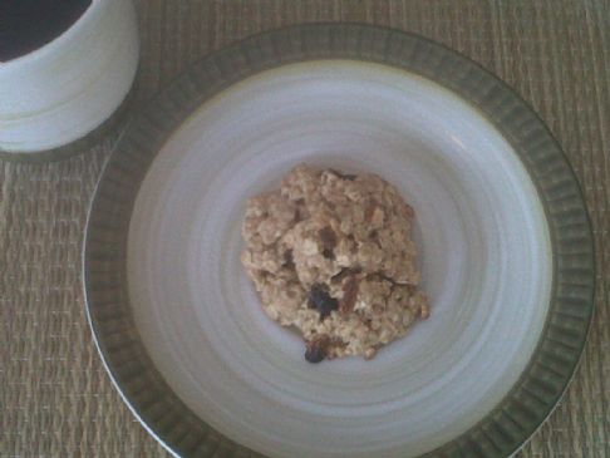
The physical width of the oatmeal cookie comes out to 7.3 centimeters.
